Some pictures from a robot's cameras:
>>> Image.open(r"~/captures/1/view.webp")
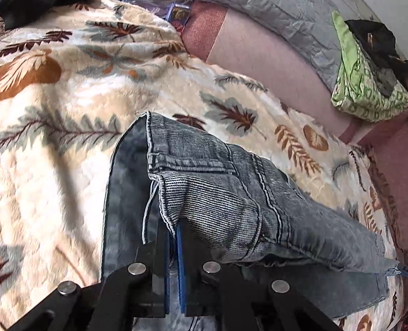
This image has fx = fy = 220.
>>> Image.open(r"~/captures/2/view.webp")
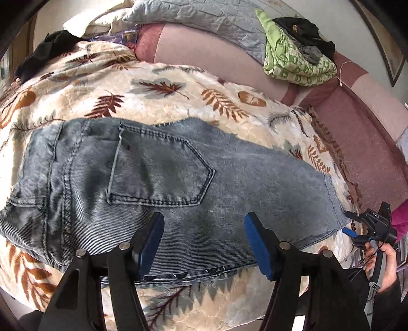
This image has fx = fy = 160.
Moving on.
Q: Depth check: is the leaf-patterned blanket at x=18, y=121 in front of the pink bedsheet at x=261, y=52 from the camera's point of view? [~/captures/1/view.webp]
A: yes
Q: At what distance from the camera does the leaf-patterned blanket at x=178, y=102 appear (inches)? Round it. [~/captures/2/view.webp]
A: approx. 13 inches
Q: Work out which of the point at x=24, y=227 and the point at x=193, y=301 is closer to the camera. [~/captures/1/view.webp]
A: the point at x=193, y=301
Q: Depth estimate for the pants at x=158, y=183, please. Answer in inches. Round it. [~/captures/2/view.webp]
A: approx. 7 inches
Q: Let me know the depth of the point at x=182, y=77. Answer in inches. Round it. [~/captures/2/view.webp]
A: approx. 16 inches
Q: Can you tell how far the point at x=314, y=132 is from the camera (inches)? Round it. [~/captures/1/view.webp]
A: approx. 26 inches
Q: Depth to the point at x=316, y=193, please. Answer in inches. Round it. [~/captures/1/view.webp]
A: approx. 17 inches
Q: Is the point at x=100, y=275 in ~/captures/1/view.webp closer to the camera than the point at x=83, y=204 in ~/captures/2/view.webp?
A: no
